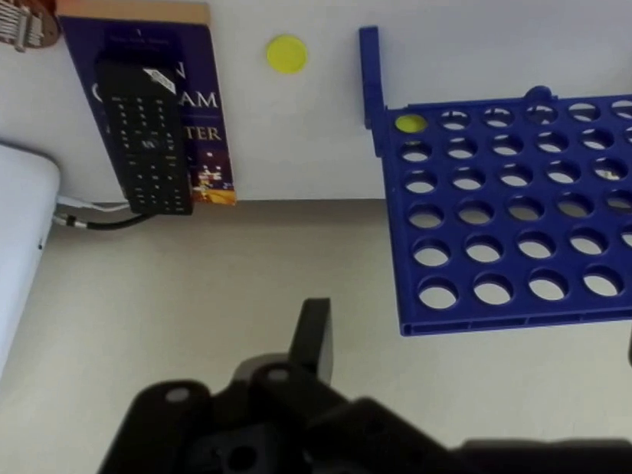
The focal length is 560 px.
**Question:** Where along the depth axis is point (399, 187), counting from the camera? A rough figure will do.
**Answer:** around 40 cm

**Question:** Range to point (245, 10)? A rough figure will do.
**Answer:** around 44 cm

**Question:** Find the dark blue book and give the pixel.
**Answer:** (201, 111)

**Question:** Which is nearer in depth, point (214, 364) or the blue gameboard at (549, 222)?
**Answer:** the blue gameboard at (549, 222)

